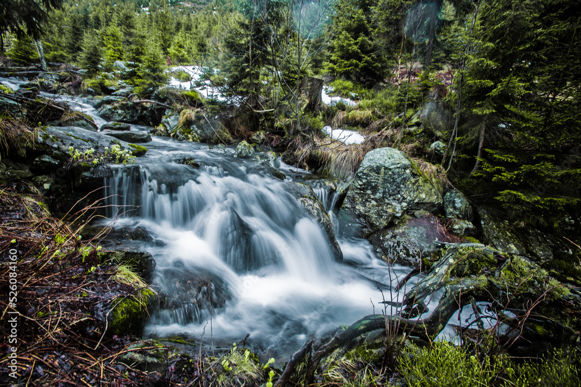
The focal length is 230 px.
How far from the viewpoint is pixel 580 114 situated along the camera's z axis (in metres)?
3.88

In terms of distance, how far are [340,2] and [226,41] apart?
6873 mm

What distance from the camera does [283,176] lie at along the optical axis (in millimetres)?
7473

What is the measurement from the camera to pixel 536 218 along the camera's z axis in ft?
15.1

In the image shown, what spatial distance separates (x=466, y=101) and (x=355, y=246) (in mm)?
4443

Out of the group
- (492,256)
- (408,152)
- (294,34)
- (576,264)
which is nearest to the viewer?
(492,256)

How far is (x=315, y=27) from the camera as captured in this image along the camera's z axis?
27.0 feet

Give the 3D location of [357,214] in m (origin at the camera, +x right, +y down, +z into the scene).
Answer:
(1.72, 0.56, 5.90)

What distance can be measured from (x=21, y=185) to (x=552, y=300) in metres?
7.69

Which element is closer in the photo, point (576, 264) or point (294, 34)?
point (576, 264)

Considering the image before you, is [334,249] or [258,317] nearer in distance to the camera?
[258,317]

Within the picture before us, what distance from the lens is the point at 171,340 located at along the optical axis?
2.36 m

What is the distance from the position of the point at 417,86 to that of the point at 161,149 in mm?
9612

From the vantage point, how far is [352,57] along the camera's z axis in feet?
39.2

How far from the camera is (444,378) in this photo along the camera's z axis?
1.56 metres

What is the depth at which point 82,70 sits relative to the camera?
784 inches

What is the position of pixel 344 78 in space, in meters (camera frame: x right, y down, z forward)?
(3.05, -6.45, 12.77)

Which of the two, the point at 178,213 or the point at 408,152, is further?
the point at 408,152

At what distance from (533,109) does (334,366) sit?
5.88 meters

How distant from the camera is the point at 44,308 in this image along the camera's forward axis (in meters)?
1.76

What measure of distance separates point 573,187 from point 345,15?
39.2ft

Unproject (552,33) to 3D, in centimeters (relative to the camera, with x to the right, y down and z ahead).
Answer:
(490, -298, 425)

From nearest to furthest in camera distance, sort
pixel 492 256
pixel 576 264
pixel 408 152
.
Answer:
pixel 492 256 < pixel 576 264 < pixel 408 152
